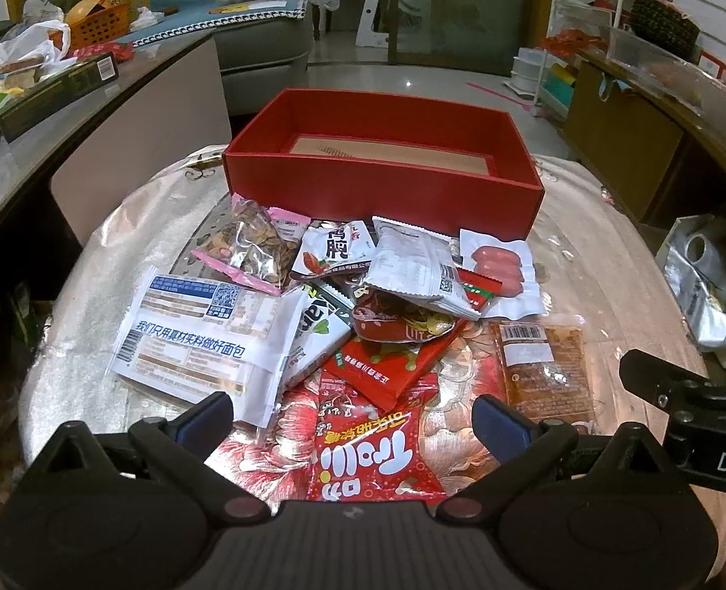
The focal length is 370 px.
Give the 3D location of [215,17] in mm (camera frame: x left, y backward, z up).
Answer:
(355, -675, 691)

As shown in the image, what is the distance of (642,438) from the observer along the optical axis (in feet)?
0.24

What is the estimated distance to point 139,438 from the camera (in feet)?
0.25

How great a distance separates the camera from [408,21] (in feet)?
5.08

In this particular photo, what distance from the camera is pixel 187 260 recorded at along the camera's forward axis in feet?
1.02

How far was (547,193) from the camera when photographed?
1.325 feet

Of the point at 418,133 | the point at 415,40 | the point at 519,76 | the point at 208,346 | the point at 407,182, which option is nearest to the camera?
the point at 208,346

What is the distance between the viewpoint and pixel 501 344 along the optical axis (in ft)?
0.85

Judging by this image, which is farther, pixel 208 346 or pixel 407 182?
pixel 407 182

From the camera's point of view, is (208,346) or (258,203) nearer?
(208,346)

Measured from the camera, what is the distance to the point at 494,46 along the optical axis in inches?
61.49

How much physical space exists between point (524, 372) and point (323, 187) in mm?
223

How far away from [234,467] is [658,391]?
0.23 meters

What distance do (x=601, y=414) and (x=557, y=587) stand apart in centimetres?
25.3

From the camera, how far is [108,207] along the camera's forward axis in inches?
13.88

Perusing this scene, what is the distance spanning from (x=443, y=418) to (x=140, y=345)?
214mm

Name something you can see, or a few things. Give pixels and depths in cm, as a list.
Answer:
- red candy packet (372, 456): 19.4 cm
- empty red box (385, 187): 31.0 cm

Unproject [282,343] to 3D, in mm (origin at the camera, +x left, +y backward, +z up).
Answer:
(50, -228, -30)
